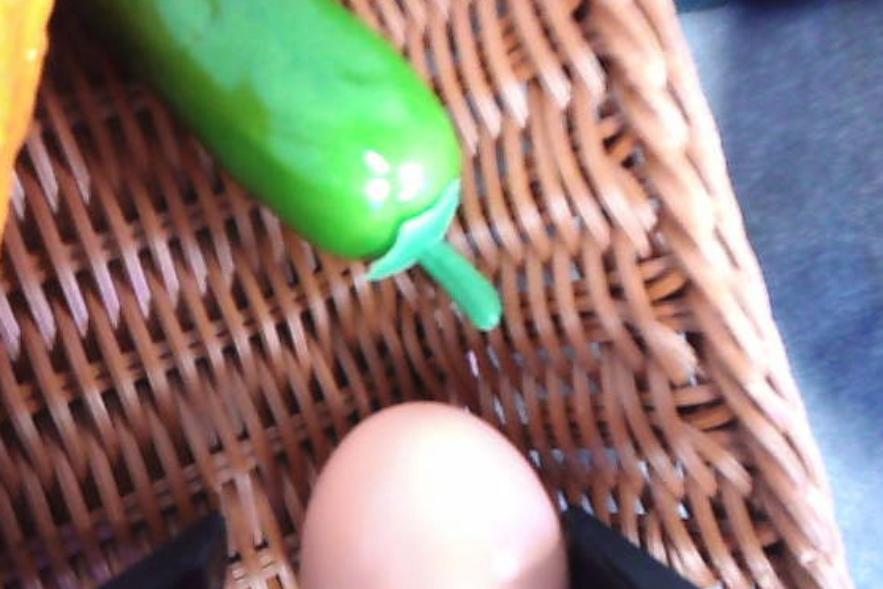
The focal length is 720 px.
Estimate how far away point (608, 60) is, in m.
0.10
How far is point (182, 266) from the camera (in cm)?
13.0
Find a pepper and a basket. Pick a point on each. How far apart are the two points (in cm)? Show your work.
Pepper: pixel (297, 109), depth: about 10.3 cm
Basket: pixel (668, 340), depth: about 11.2 cm
Offset in the image plane: about 6.5 cm
Depth offset = 11.2 - 10.3 = 0.9 cm
Straight-line distance = sqrt(offset in the image plane^2 + depth offset^2) = sqrt(6.5^2 + 0.9^2) = 6.6 cm
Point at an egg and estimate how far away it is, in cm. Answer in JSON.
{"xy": [435, 569], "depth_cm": 9.8}
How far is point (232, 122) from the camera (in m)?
0.11
